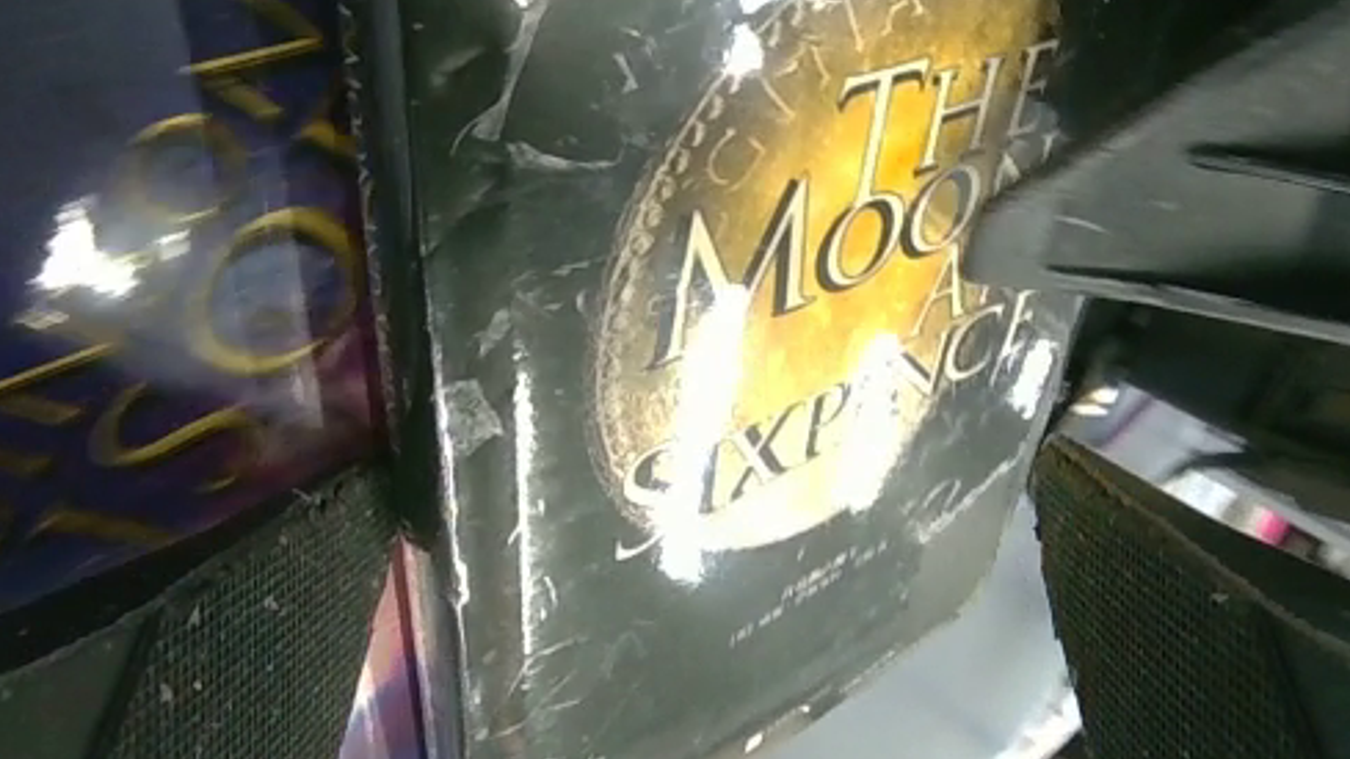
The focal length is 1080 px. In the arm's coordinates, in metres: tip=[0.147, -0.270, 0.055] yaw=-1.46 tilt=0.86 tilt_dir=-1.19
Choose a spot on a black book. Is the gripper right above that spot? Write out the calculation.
Black book: at (727, 260)
Where the gripper would land: (661, 424)
Gap right in the image ≈ 0.013 m
Gap up in the image ≈ 0.023 m
Image right, in the arm's axes = (cos(yaw), sin(yaw)) = (cos(-1.46), sin(-1.46)) = (0.111, -0.994)
Image up, in the arm's axes = (-sin(yaw), cos(yaw)) = (0.994, 0.111)
Move = gap right · image right + gap up · image up = 0.013 · (0.111, -0.994) + 0.023 · (0.994, 0.111) = (0.024, -0.010) m
Goal = tip + move = (0.147, -0.270) + (0.024, -0.010) = (0.171, -0.280) m
Distance to move = √(0.024² + (-0.010)²) = 0.026 m
Lined up (within 0.02 m)? 0.026 ≥ 0.02, so no
